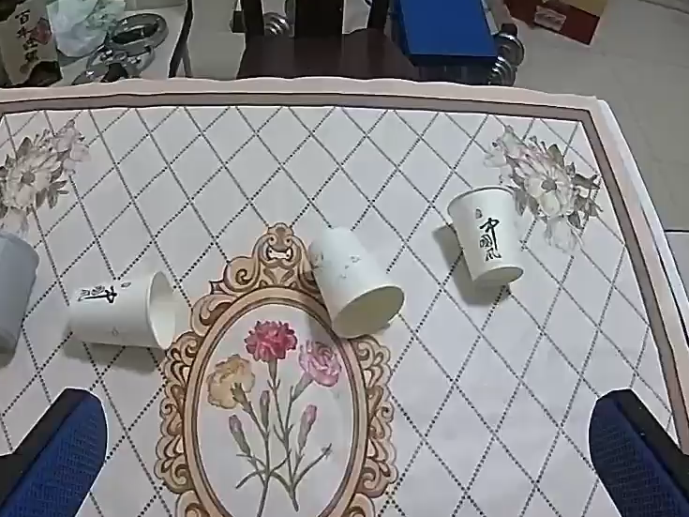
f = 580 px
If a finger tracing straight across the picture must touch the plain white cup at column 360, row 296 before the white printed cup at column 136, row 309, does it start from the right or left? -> Right
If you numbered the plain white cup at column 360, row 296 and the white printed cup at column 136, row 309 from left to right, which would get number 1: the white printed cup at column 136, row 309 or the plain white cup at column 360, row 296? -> The white printed cup
